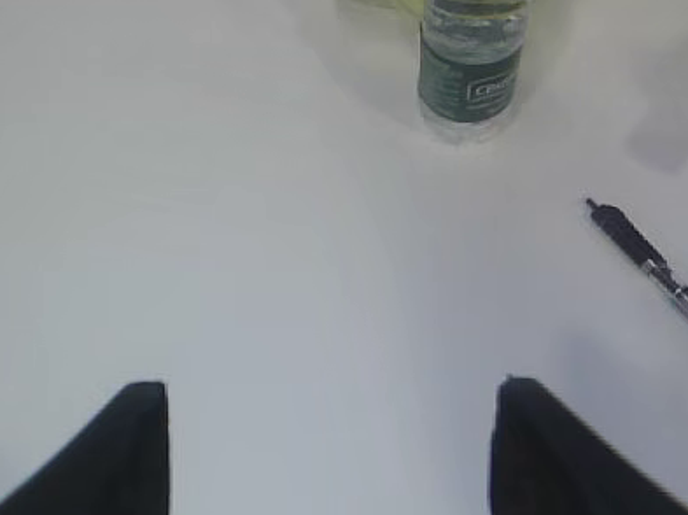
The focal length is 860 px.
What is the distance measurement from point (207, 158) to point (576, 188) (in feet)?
0.772

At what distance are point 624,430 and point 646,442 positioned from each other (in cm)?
1.2

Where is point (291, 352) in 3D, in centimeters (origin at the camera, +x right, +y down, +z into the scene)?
(-3.0, 5.4, 49.2)

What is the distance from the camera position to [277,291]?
0.511m

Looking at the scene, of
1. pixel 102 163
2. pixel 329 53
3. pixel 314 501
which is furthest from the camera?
pixel 329 53

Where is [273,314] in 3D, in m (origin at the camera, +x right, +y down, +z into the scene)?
(-0.041, 0.033, 0.504)

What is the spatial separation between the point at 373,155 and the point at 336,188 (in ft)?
0.113

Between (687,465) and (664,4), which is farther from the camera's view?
(664,4)

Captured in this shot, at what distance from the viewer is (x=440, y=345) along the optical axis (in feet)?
1.608

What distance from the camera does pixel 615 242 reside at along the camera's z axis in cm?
51.4

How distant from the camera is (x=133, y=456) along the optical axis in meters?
0.100

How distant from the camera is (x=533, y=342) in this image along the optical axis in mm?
489

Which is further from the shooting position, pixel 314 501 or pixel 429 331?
pixel 429 331

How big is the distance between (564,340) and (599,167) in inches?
4.77

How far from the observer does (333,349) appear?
49.2cm

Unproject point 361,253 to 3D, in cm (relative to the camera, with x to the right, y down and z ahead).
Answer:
(1.1, -0.3, 52.1)

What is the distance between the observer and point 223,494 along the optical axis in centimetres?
45.7

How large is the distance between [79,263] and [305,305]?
14.4 cm

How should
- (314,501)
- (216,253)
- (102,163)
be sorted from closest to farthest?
(314,501), (216,253), (102,163)

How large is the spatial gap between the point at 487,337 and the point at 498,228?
0.235 feet

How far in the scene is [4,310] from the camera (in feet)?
1.687

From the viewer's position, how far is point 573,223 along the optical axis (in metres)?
0.524

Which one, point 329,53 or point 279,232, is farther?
point 329,53
